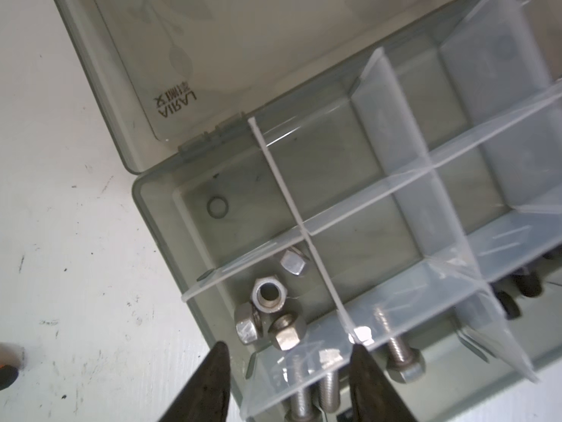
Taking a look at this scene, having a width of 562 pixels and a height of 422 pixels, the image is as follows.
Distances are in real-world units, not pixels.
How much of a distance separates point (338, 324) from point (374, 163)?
0.353ft

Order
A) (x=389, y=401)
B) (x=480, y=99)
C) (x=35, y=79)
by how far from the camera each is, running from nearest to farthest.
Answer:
(x=389, y=401) → (x=480, y=99) → (x=35, y=79)

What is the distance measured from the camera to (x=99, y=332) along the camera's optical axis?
192 mm

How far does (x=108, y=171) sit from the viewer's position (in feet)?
0.624

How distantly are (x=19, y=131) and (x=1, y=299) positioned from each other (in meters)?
0.114

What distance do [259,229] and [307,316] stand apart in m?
0.070

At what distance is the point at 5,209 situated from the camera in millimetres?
192

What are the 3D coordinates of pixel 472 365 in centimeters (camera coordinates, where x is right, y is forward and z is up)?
(12.4, 15.9, -9.4)

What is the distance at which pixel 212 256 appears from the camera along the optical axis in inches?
7.41

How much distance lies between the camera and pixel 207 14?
178 mm

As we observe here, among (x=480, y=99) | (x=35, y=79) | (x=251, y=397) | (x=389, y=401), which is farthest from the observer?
(x=35, y=79)

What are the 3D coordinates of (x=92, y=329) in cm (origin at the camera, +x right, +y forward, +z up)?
(-13.9, 19.2, -8.2)

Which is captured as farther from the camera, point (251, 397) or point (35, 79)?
point (35, 79)

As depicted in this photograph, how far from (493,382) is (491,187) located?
12.1 cm

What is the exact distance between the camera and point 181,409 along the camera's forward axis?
6.5 centimetres

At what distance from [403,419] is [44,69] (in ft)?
0.908

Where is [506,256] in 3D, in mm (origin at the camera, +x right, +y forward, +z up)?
(126, 137, -24)

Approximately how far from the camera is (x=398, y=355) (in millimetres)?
170

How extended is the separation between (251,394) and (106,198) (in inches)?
6.27

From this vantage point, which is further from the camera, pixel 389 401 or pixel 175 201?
pixel 175 201

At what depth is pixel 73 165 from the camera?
0.625ft

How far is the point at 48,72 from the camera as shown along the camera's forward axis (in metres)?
0.190

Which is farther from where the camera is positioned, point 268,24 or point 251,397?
point 268,24
